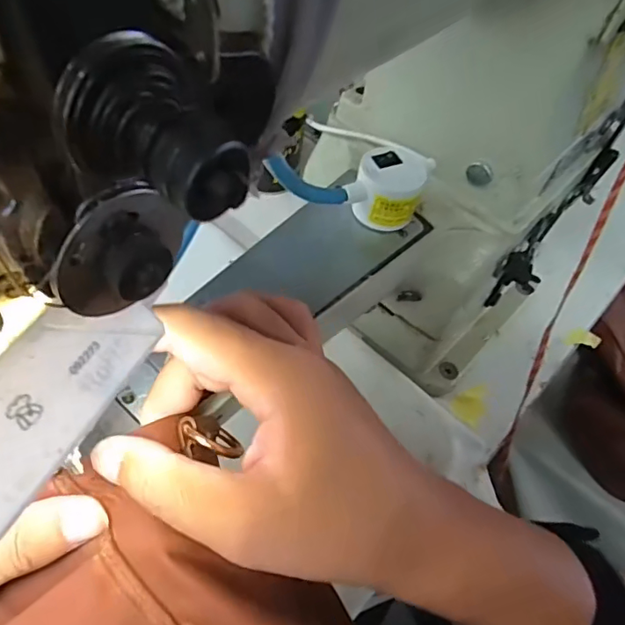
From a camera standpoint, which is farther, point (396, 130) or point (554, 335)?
point (554, 335)

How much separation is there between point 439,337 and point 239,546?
9.73 inches

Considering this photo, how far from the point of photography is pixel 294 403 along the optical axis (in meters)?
0.18

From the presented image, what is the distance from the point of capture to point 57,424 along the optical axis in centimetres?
10.4

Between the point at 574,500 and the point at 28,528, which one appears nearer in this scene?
the point at 28,528

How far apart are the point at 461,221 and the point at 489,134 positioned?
0.05 meters

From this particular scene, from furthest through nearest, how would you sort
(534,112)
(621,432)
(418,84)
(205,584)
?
(621,432) > (418,84) > (534,112) > (205,584)

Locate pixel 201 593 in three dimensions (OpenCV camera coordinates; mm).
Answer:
(-37, 93, 172)

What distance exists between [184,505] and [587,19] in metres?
0.25

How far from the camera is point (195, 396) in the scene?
21.1cm

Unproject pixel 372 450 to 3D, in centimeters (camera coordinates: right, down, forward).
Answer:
(2.2, 5.0, 19.2)

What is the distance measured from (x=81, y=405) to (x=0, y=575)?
111 millimetres

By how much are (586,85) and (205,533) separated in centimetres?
27.9

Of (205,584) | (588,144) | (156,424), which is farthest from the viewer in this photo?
(588,144)

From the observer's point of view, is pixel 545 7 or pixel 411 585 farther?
pixel 545 7

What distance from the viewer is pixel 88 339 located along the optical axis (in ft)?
0.37

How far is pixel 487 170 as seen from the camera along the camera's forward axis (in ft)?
0.99

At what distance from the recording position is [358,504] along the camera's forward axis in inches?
7.02

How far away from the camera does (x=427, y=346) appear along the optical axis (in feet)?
1.28

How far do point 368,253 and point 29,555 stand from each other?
20.9cm

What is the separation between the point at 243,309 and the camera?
0.23 meters

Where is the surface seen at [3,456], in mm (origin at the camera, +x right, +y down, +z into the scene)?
(-57, 27, 96)

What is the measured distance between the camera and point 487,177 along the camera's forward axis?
11.94 inches
